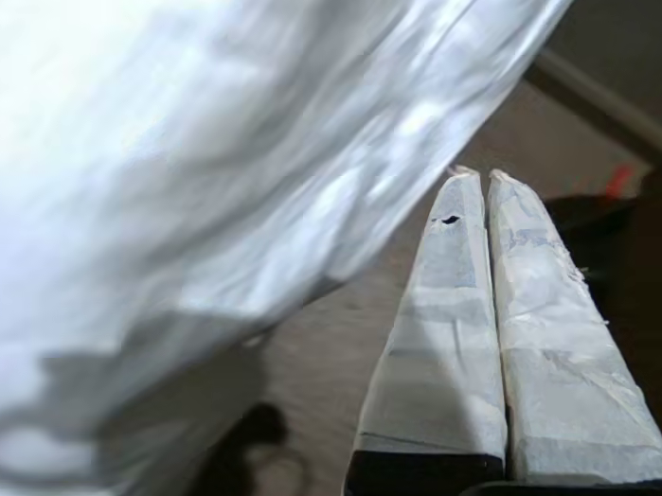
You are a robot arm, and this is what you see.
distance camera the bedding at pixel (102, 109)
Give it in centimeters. 16.0
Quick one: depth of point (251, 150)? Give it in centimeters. 19.1
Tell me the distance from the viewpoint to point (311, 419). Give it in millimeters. 797
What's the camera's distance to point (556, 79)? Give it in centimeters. 81.6
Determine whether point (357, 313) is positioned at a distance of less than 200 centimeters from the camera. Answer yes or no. yes
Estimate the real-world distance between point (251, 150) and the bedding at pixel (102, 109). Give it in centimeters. 4.4
